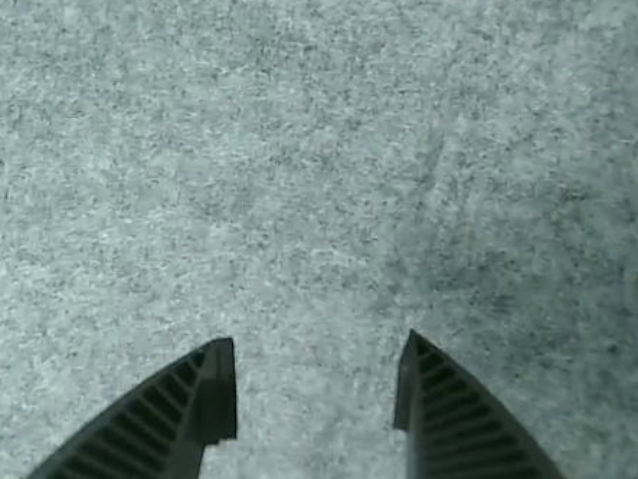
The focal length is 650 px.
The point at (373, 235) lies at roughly 8 inches from the camera.
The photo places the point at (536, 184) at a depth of 8 inches.
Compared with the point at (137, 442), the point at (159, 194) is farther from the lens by 5 inches.
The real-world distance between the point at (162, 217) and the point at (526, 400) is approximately 5 inches.
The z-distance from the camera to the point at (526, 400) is 8 inches.
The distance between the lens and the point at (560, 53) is 8 inches.
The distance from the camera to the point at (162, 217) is 8 inches.
